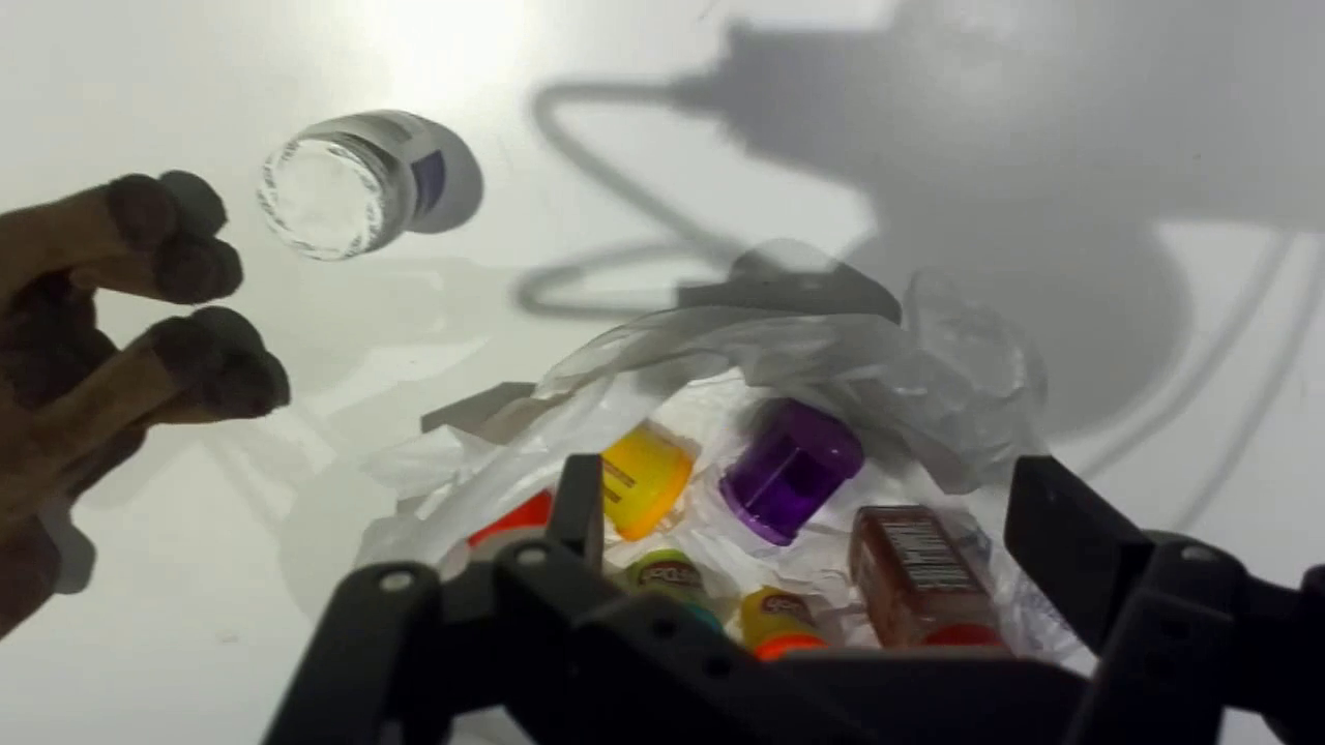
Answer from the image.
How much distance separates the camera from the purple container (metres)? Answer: 0.348
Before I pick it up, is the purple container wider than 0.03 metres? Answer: yes
